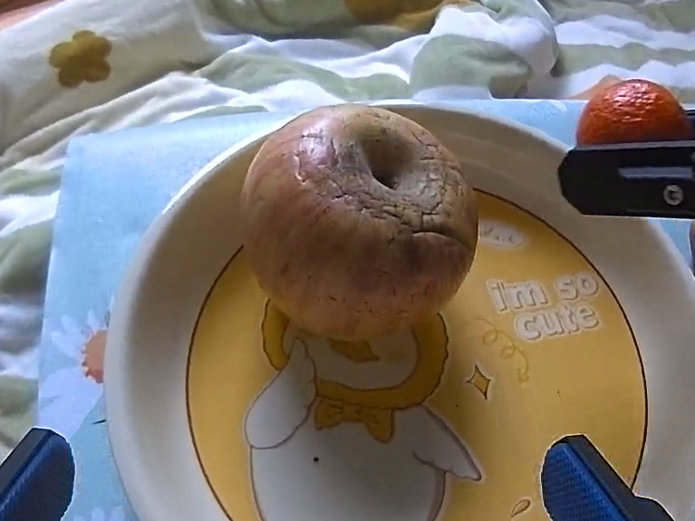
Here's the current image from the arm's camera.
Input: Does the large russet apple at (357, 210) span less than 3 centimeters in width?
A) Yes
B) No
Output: B
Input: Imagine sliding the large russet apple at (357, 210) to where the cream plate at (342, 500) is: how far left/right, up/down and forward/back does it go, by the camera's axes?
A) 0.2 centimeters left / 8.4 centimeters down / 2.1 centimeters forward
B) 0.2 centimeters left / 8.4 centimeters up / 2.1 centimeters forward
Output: A
